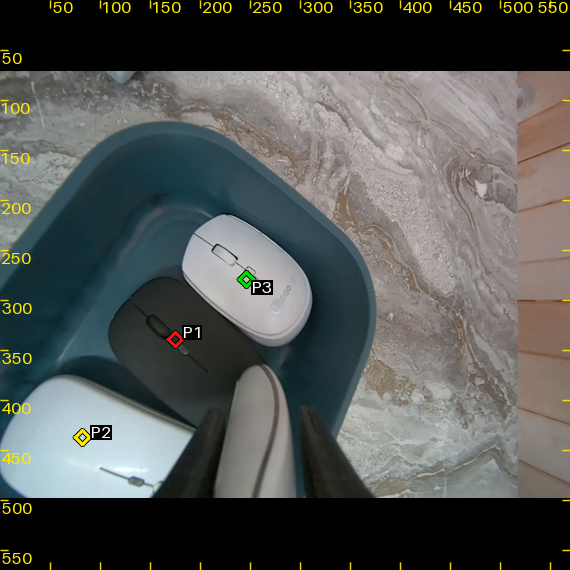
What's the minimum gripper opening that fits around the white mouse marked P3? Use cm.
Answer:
5.8 centimeters
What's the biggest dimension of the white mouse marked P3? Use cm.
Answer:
9.5 centimeters
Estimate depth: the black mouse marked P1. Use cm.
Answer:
14.6 centimeters
